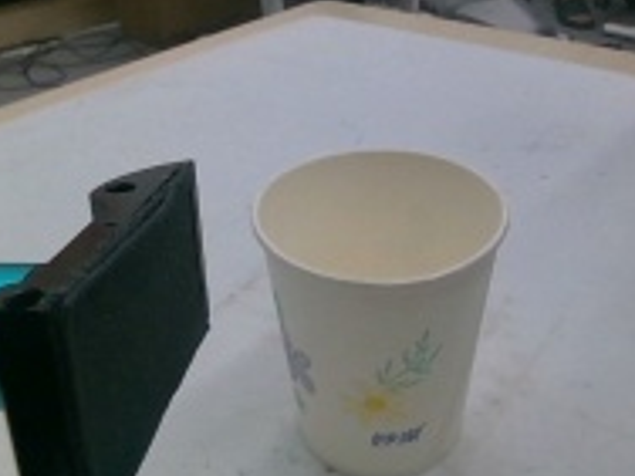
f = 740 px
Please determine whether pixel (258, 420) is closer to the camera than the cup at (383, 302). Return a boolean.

False

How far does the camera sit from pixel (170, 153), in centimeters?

42.7 centimeters

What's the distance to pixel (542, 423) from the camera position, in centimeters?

23.9 centimeters

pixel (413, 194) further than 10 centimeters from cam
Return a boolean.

True

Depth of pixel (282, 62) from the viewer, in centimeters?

56.8 centimeters

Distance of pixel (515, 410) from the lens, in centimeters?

24.5 centimeters

